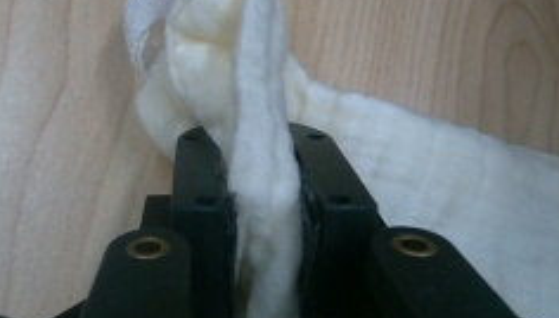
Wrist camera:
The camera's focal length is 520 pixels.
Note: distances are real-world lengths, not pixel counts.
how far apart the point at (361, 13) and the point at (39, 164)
9.0 cm
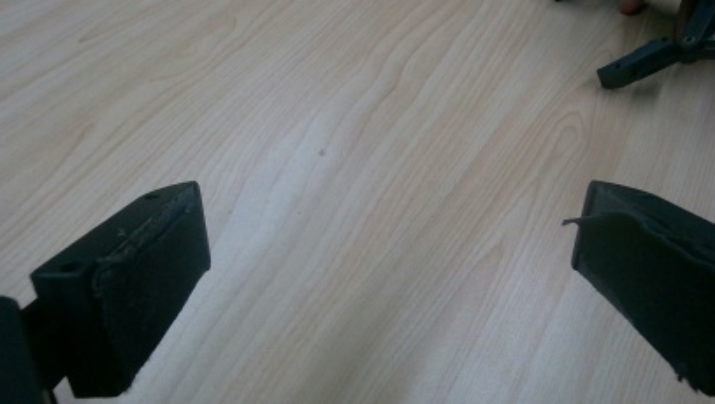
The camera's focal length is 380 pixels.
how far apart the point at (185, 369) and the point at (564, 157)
24.0 cm
